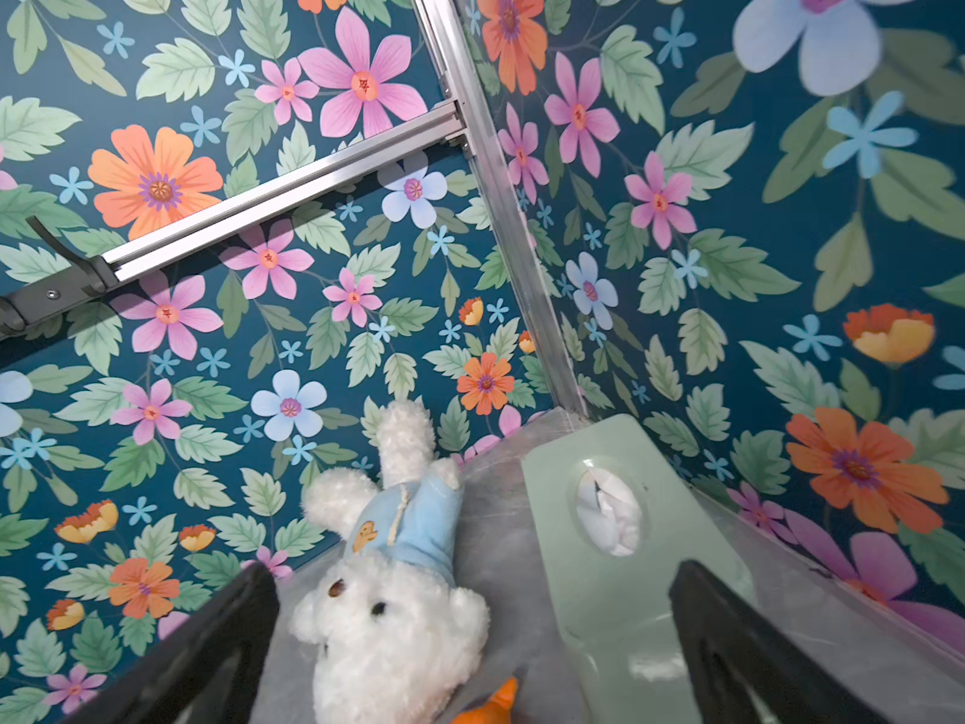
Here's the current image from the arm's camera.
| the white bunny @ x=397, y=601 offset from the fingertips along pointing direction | 4.8 in |
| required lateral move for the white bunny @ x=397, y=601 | Left |
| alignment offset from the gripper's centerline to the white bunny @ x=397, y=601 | 1.8 in to the left; 7.5 in down |
